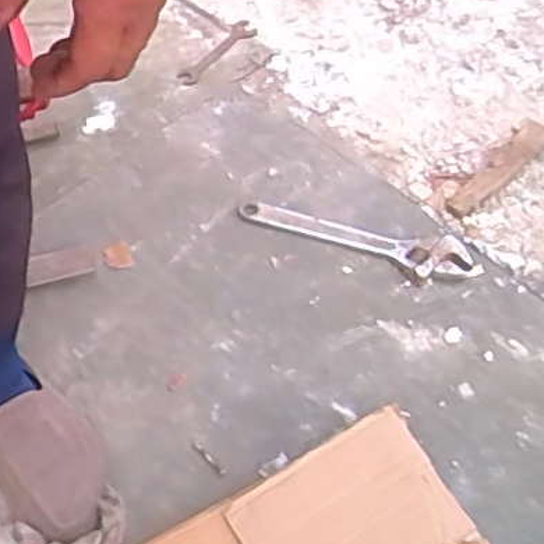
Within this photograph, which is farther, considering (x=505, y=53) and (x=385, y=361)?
(x=505, y=53)

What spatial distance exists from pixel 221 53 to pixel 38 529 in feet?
2.29

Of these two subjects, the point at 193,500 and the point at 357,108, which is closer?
the point at 193,500

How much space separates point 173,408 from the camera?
868mm

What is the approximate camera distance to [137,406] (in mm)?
867

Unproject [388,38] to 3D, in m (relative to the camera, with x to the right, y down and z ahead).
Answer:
(0.173, -0.347, 1.208)

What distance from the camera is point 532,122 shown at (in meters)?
1.16

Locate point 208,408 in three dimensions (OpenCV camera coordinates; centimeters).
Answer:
(-6.8, 14.5, 87.2)

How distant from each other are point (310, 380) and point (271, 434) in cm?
7.6

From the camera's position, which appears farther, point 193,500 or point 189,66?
point 189,66

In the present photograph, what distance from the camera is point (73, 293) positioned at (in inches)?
37.00

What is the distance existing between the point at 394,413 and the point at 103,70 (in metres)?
0.51

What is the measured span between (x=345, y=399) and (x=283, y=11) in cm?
63.8

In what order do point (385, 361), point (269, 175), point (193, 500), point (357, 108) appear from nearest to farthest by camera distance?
point (193, 500), point (385, 361), point (269, 175), point (357, 108)

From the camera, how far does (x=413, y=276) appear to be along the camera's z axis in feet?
3.15

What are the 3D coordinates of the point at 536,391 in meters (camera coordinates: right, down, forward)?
(0.288, 0.130, 0.896)

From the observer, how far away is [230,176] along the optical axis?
1.04m

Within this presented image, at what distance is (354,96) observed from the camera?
1.15 metres

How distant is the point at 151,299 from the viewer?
0.94 m

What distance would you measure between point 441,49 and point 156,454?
728mm

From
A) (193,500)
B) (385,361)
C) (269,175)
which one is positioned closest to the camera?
(193,500)

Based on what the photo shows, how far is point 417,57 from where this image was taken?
1.18 meters

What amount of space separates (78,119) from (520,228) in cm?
58.6
